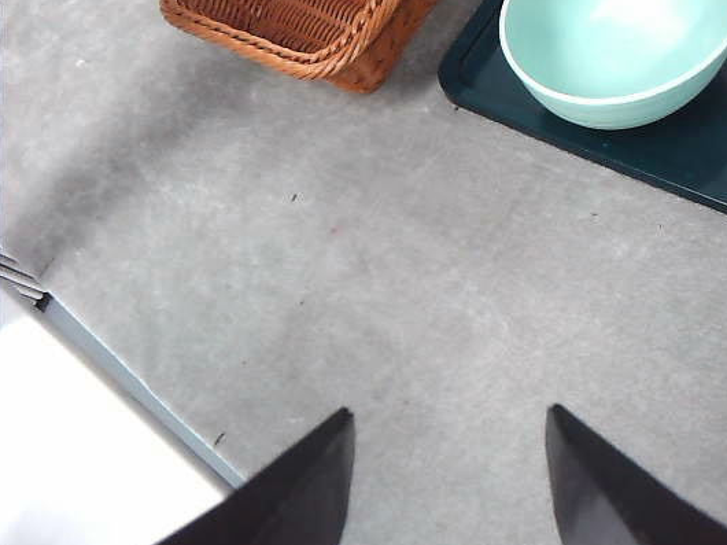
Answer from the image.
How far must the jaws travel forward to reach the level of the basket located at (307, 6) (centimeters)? 39.7 centimeters ahead.
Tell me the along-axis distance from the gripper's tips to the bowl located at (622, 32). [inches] Looks like 11.2 inches.
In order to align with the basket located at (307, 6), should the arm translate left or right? Left, no doubt.
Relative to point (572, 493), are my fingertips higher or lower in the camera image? In the camera image, the fingertips appear higher than point (572, 493).
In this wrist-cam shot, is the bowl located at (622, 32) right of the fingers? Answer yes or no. yes
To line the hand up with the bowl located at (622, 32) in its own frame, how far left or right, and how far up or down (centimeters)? The alignment correction needed for the bowl located at (622, 32) in the end effector's frame is 10.2 centimeters to the right and 7.5 centimeters up.
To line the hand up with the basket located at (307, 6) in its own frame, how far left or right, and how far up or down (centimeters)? You'd move 10.3 centimeters to the left and 9.4 centimeters up.
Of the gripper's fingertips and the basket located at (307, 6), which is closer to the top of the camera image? The basket located at (307, 6) is nearer the top of the camera image than the gripper's fingertips.
